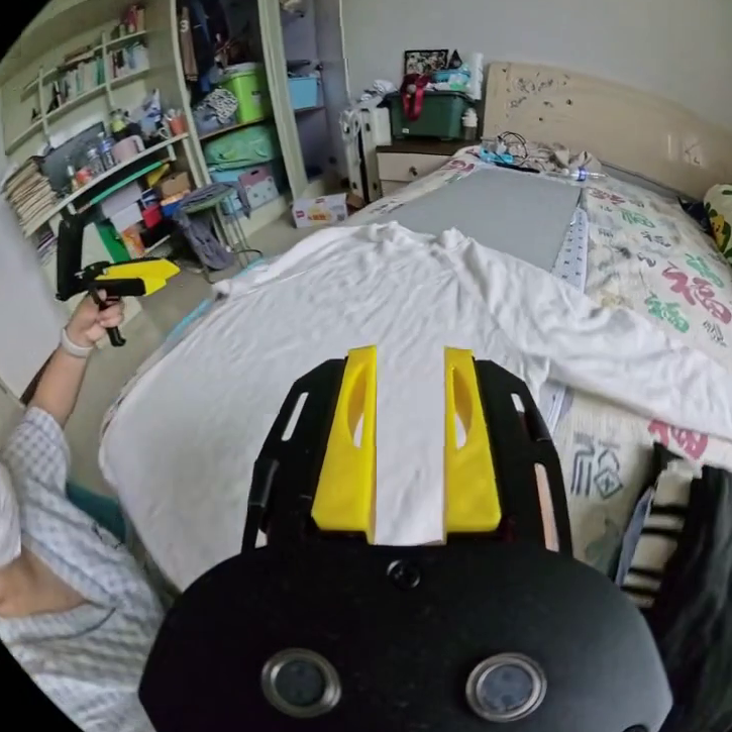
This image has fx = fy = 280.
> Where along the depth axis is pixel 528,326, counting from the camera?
437 millimeters.
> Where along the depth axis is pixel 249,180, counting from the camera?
2285 millimeters.
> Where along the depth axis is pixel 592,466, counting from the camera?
279 millimeters.
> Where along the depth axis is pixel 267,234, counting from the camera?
2403 millimeters.
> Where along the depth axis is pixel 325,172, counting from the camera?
2961 millimeters.
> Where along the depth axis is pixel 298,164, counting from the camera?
2322 millimeters.
